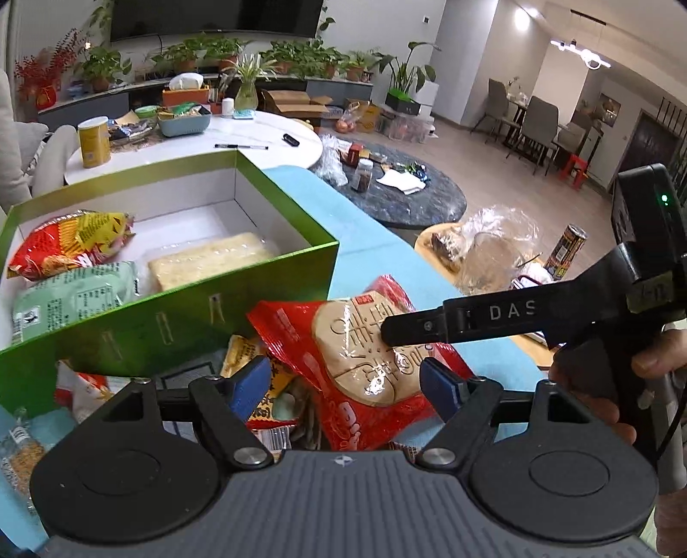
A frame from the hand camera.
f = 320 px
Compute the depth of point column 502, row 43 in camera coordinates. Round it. 3.1 m
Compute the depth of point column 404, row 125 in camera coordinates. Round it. 2.5 m
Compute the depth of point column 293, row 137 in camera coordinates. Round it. 0.8 m
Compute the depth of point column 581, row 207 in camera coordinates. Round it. 3.0 m
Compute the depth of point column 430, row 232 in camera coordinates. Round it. 0.6 m
